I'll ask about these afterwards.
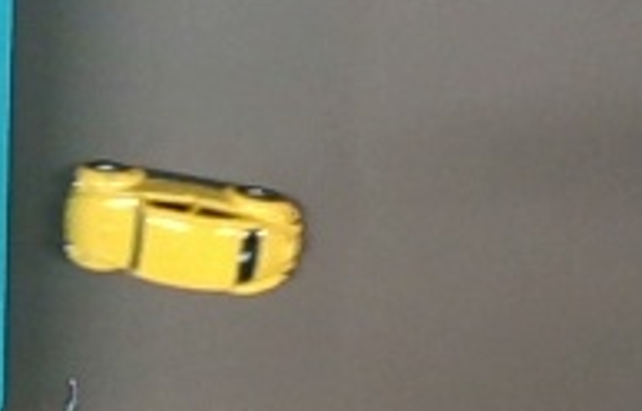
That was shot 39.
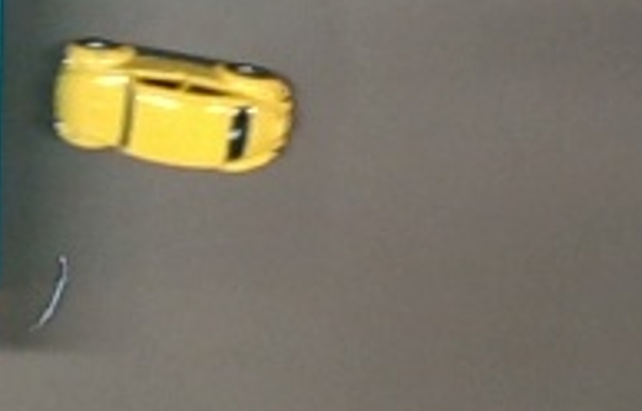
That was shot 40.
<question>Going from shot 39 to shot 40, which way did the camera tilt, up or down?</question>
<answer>down</answer>
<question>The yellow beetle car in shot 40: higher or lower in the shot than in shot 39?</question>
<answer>higher</answer>
